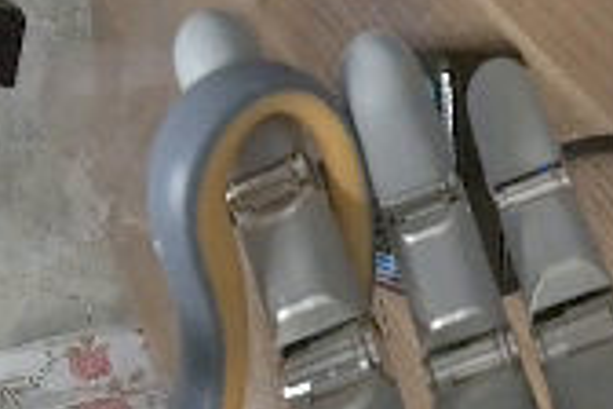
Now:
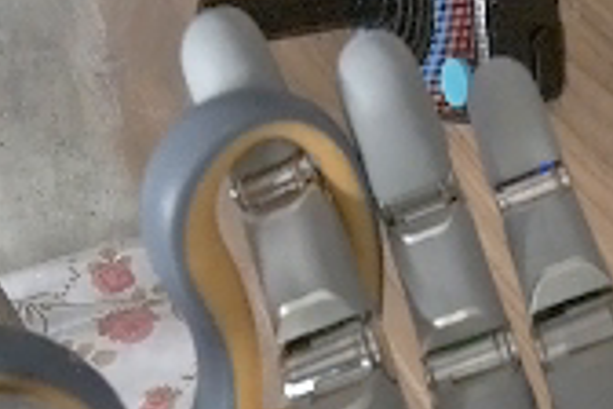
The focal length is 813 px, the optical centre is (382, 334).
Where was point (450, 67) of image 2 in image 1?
hidden
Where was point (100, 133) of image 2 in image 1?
[86, 221]
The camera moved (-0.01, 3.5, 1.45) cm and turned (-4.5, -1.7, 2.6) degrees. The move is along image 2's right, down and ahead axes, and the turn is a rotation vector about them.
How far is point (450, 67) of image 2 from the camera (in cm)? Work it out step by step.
In image 1: hidden, so can't triangulate
Depth by eye ≈ 28.5 cm
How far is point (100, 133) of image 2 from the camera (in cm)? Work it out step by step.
In image 1: (86, 221)
Lens distortion: small, but non-square pixels can throw off triangulation
Depth by eye ≈ 103.3 cm
